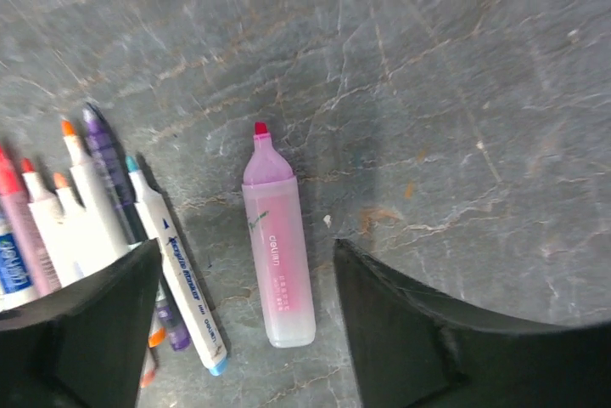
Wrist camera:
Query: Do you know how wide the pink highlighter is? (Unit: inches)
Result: The pink highlighter: about 0.9 inches.
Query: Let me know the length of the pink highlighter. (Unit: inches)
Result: It measures roughly 4.0 inches.
